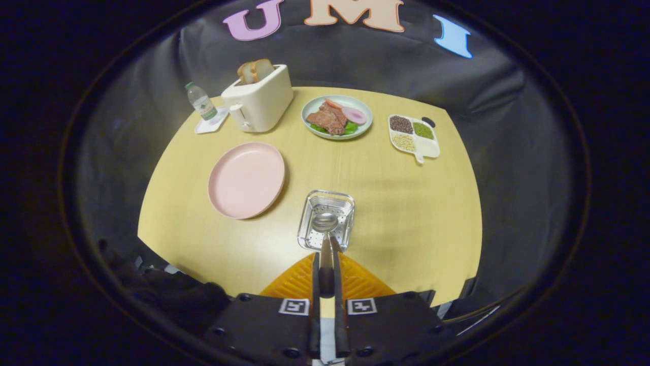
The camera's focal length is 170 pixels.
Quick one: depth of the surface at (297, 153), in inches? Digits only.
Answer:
16.1
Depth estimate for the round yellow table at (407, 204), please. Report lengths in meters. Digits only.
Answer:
0.357
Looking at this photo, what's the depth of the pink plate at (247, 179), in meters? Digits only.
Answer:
0.372
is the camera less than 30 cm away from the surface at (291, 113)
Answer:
no
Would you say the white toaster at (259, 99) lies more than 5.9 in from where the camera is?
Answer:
yes
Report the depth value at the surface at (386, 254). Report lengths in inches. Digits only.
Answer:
12.3
